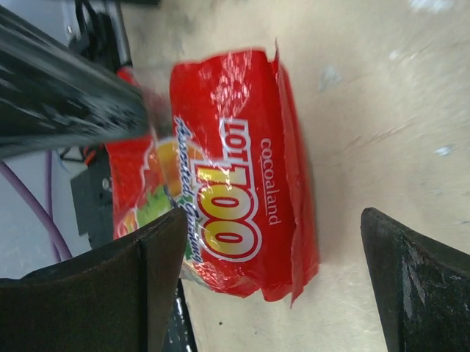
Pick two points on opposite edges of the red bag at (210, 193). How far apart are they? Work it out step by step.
True span: about 11.9 cm
Edge pixels: (199, 63), (220, 291)
Apparent span = sqrt((220 - 199)^2 + (291 - 63)^2) = 229 px
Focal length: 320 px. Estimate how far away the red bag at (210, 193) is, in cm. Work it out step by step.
Distance = focal length * true span / apparent span = 320 * 11.9 / 229 = 16.6 cm
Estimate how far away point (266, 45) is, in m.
0.24
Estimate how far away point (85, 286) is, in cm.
7.0
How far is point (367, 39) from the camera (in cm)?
19.8
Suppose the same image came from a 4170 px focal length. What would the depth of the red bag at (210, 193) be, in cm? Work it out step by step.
Distance = focal length * true span / apparent span = 4170 * 11.9 / 229 = 216.7 cm
